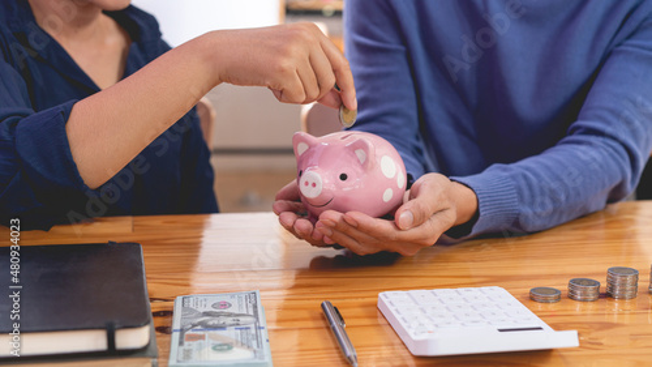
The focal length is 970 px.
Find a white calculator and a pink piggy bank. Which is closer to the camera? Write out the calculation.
White calculator: pixel (467, 323), depth ≈ 69.6 cm
Pink piggy bank: pixel (348, 173), depth ≈ 83.7 cm
Compare the depths: 69.6 < 83.7
Closer to the camera: white calculator
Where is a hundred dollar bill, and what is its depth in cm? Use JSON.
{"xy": [219, 331], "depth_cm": 68.8}
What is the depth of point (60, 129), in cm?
82.2
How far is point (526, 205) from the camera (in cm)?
95.1
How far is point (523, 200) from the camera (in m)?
0.952
